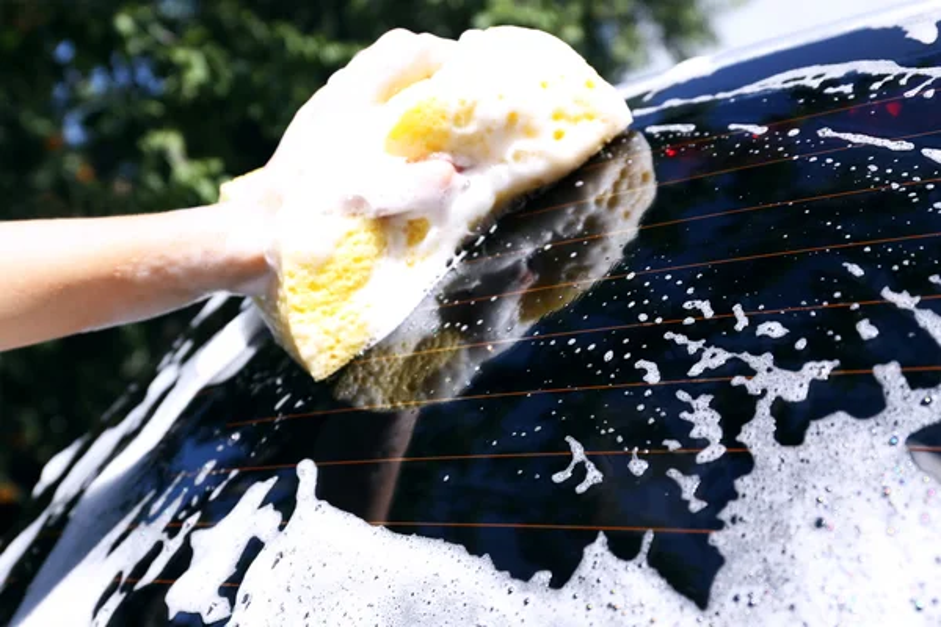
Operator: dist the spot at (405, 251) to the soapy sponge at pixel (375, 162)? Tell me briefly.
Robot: About 4.7 centimetres apart.
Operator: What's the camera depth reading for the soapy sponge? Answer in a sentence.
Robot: It's roughly 67.3 centimetres from the lens.
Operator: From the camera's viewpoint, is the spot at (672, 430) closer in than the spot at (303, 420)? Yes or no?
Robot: Yes.
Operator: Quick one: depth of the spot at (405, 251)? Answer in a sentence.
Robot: The camera is 68.4 centimetres from the spot at (405, 251).
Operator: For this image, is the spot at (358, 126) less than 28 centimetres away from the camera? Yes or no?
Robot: No.
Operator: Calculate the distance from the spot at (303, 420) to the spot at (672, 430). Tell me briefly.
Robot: About 19.6 centimetres, straight-line.
